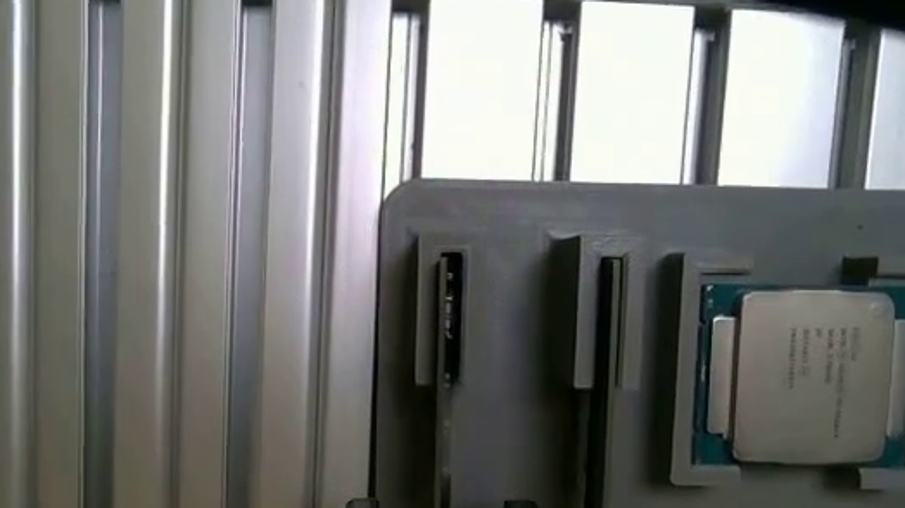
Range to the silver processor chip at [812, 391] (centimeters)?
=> Roughly 16.4 cm from the viewpoint.
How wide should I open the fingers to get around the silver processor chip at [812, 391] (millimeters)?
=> I'd put it at 37 mm.
